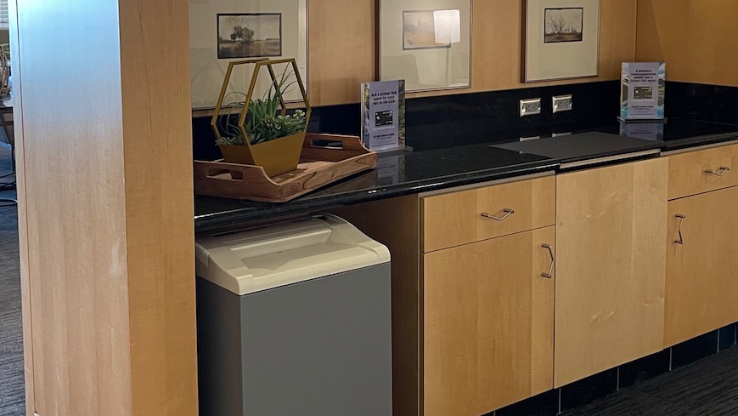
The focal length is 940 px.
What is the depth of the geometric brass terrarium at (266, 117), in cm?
261.5
